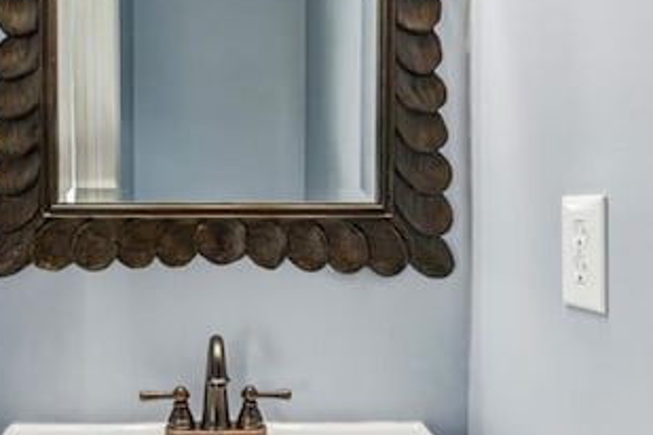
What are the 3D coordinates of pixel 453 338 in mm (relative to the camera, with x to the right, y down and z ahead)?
(175, 173, 1231)

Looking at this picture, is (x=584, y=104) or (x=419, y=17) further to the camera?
(x=419, y=17)

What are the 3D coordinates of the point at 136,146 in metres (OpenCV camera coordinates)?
(-0.27, -0.10, 1.18)

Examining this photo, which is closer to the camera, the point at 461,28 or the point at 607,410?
the point at 607,410

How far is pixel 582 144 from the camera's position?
90 centimetres

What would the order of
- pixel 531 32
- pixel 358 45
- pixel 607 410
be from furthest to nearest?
1. pixel 358 45
2. pixel 531 32
3. pixel 607 410

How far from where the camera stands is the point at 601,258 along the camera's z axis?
33.5 inches

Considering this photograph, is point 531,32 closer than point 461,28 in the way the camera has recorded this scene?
Yes

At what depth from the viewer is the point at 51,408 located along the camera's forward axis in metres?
1.14

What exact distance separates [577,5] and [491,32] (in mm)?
252

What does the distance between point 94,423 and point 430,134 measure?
0.62 m

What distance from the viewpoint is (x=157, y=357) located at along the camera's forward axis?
116 cm

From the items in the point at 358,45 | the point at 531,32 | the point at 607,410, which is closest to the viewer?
the point at 607,410

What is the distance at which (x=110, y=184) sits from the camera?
3.82ft

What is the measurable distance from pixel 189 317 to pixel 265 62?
38 centimetres

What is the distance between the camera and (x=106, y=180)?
116 cm

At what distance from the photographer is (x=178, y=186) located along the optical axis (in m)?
1.18

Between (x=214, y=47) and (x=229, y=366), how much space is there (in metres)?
0.46

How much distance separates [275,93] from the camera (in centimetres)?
122

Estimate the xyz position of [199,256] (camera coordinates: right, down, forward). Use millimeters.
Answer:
(-178, 55, 1172)

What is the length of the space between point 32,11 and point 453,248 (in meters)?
0.67

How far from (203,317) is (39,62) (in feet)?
1.40

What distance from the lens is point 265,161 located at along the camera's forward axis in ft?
3.94
